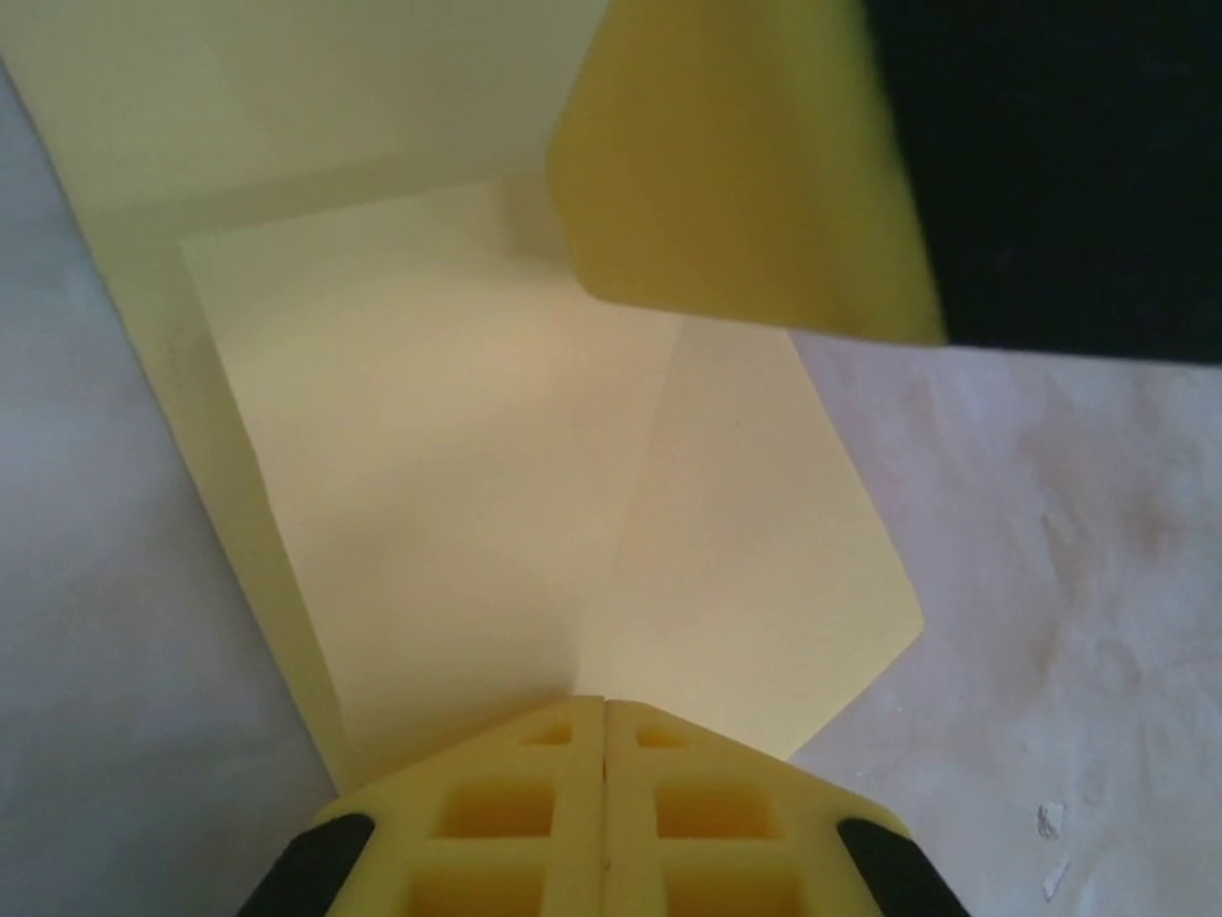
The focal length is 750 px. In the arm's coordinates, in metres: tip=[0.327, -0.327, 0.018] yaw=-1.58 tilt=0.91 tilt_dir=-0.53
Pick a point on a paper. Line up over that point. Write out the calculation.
Paper: at (440, 459)
Going straight down, the gripper lands at: (584, 737)
Error right in the image ≈ -0.023 m
Error up in the image ≈ 0.033 m
Image right, in the arm's axes = (cos(yaw), sin(yaw)) = (cos(-1.58), sin(-1.58)) = (-0.009, -1.000)
Image up, in the arm's axes = (-sin(yaw), cos(yaw)) = (1.000, -0.009)
Move = error right × image right + error up × image up = -0.023 × (-0.009, -1.000) + 0.033 × (1.000, -0.009) = (0.033, 0.023) m
Goal = tip + move = (0.327, -0.327) + (0.033, 0.023) = (0.360, -0.304) m
Distance to move = √(0.033² + 0.023²) = 0.040 m
Lined up before the move (within 0.02 m)? 0.040 ≥ 0.02, so no
